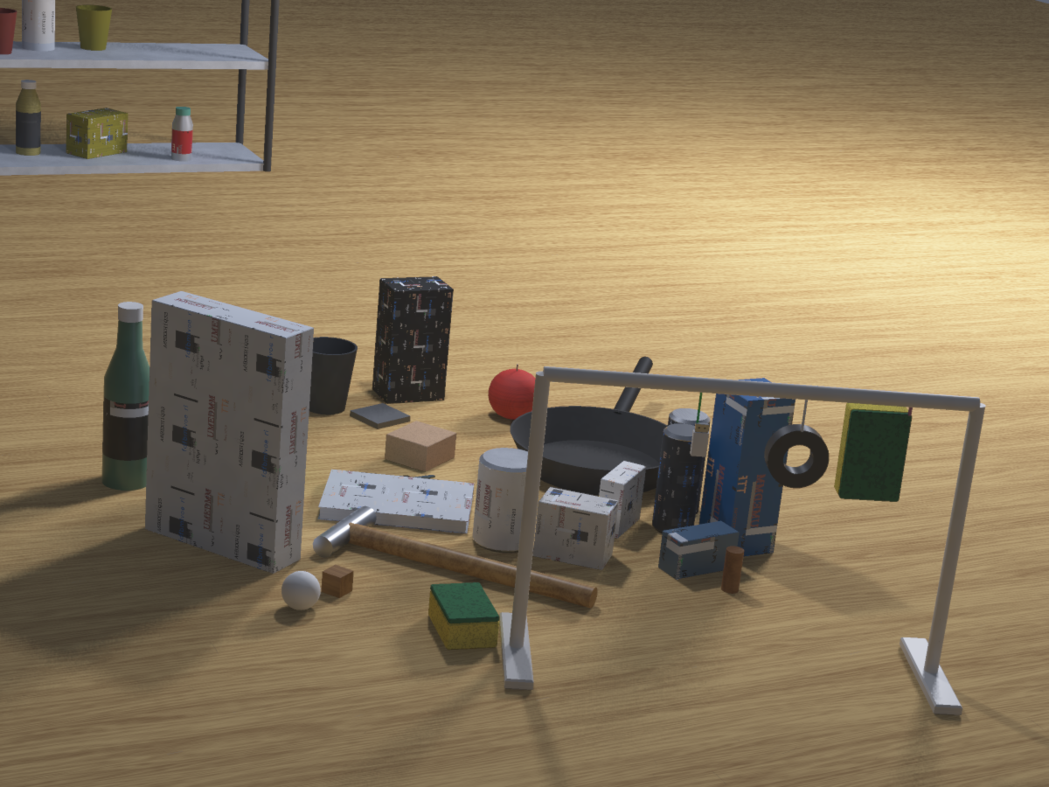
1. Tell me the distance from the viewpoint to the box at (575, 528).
7.7 ft.
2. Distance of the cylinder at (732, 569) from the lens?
7.6 ft.
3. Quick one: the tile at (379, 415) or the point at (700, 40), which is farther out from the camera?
The point at (700, 40).
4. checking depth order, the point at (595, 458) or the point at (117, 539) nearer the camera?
The point at (117, 539).
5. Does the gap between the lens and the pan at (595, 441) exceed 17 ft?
No.
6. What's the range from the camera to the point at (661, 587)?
7.6 ft.
